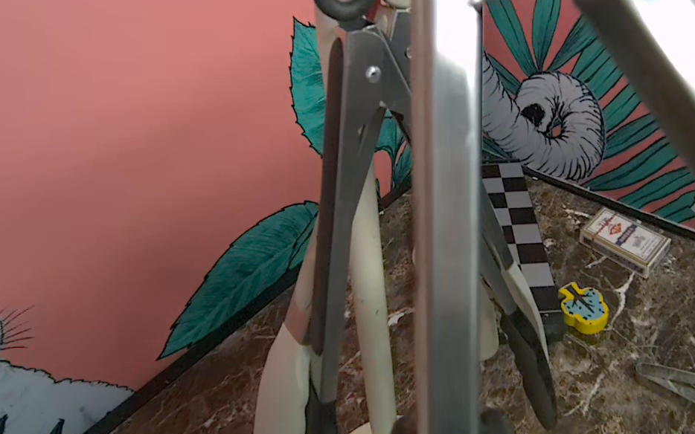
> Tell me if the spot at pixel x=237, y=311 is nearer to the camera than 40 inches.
Yes.
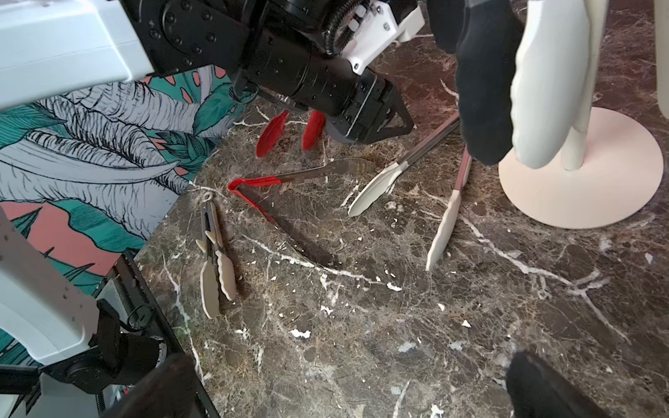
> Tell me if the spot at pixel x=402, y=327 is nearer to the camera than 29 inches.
Yes.
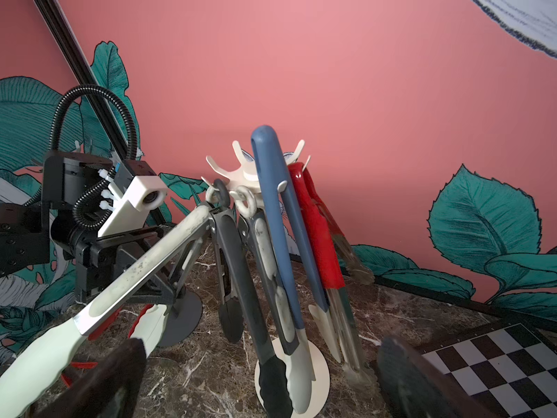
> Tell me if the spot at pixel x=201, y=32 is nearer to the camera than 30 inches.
Yes.
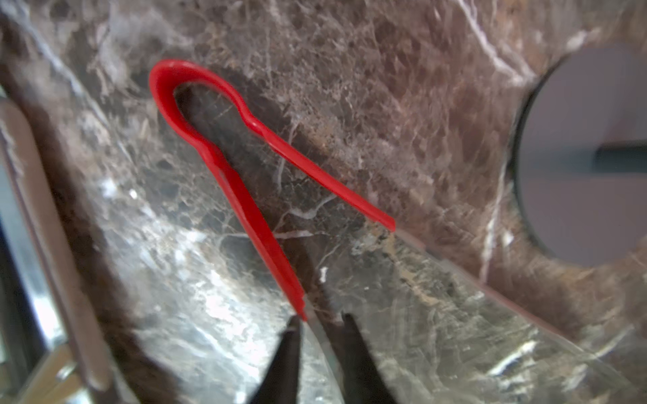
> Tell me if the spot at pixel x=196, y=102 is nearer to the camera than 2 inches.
No.
